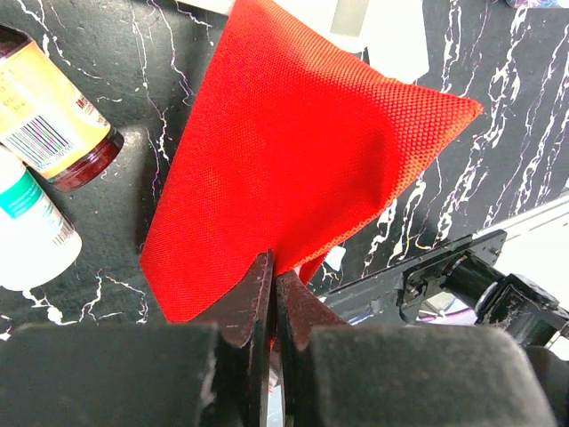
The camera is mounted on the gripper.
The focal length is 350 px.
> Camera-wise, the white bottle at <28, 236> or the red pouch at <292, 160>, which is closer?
The red pouch.
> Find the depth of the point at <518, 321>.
38.6cm.
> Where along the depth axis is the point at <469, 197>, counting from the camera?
43.3cm.
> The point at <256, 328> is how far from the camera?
7.3cm.
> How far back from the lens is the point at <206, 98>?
15.4cm.
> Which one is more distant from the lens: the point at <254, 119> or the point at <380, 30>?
The point at <380, 30>.
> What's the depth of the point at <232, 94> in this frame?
14.3cm.
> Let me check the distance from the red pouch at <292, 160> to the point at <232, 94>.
4.2cm.
